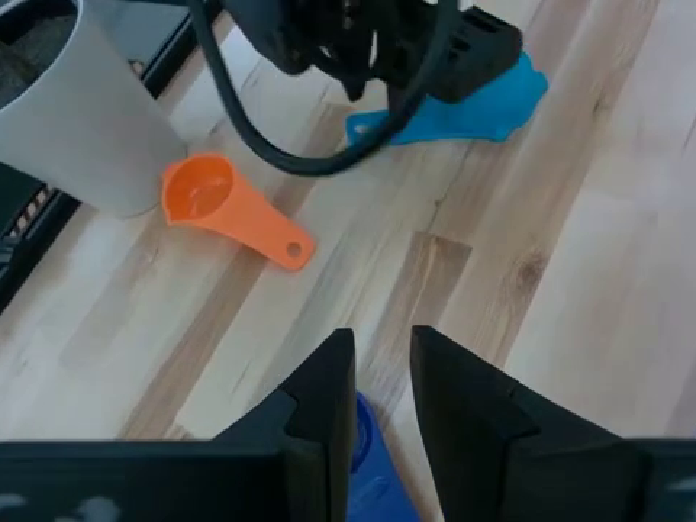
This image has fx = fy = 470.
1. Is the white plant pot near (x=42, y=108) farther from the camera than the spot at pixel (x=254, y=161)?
Nope.
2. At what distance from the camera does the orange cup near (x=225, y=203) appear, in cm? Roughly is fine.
34 centimeters.
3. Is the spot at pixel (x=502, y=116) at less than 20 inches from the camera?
Yep.
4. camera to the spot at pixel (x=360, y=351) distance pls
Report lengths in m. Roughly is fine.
0.29 meters.
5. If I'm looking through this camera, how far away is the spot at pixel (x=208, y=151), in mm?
416 millimeters.
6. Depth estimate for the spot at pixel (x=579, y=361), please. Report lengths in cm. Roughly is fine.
25 centimeters.
